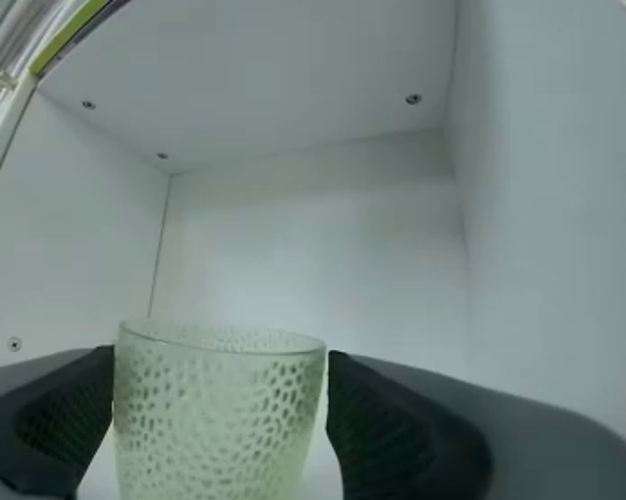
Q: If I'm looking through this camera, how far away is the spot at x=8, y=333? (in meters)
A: 0.148
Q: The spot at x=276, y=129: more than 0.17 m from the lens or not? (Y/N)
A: Y
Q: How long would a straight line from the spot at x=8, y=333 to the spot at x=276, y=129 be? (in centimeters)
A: 35.3
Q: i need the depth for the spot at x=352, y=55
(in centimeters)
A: 19.3
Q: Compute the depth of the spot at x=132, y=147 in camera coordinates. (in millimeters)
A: 289
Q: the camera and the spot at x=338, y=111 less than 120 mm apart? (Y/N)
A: N
